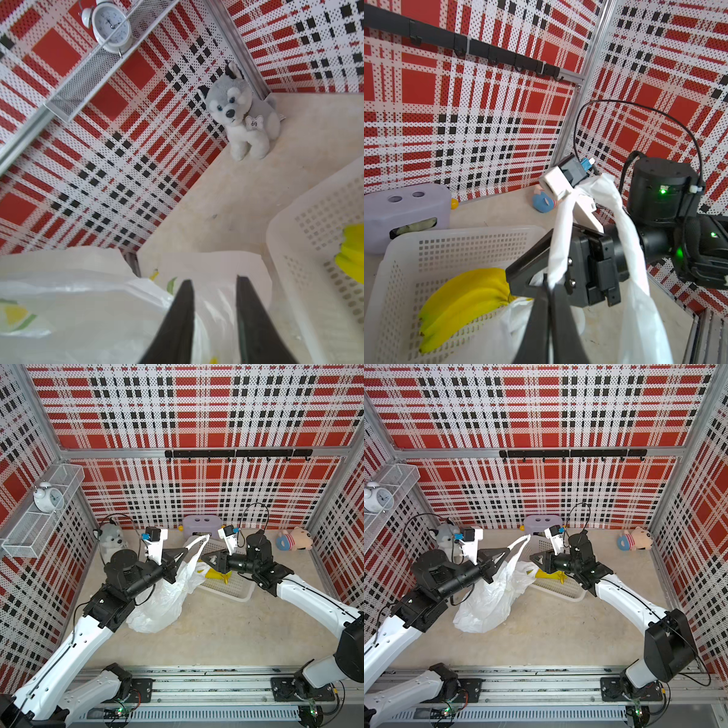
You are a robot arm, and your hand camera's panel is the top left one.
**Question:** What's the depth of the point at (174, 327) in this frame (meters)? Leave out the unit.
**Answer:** 0.068

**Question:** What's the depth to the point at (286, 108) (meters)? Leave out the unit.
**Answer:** 0.587

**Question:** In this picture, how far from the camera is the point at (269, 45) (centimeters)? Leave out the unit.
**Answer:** 56.2

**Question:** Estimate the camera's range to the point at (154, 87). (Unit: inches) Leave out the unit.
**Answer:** 24.6

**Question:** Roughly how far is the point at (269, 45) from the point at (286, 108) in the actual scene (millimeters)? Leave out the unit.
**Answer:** 177

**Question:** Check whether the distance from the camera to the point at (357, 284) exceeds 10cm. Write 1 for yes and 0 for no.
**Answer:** 1

